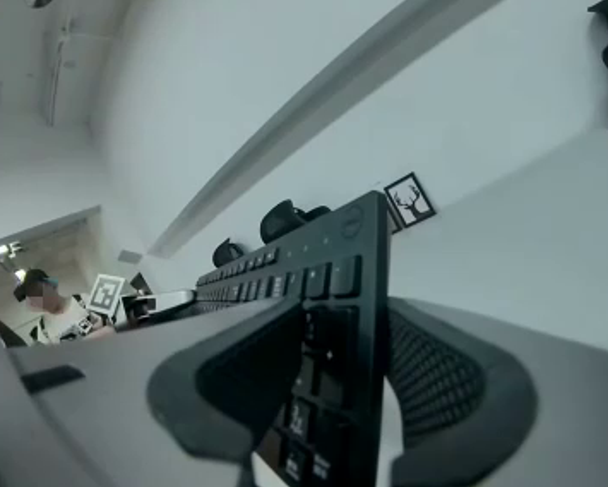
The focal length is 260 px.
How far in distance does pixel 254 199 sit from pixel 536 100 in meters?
1.350

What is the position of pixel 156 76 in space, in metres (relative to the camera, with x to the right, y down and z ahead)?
(-0.914, -0.907, 1.250)

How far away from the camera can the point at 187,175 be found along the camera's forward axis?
1429 millimetres

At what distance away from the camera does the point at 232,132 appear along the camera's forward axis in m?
1.111

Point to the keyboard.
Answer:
[324, 383]

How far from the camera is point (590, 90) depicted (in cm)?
41.3

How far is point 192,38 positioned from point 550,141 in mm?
1622

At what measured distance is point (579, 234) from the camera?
294mm

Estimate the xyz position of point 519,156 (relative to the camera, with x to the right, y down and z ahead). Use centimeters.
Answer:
(73.2, -26.1, 65.6)

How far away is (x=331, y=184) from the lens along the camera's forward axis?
1.111 m

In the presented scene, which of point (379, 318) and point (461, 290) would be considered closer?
point (379, 318)

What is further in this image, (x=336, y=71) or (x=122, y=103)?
(x=122, y=103)

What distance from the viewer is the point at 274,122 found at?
1027 millimetres

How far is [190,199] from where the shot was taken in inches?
59.23

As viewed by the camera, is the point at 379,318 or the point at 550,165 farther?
the point at 550,165

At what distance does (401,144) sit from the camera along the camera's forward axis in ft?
2.857

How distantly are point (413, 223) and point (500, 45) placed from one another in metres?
0.742

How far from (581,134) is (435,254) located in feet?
2.169
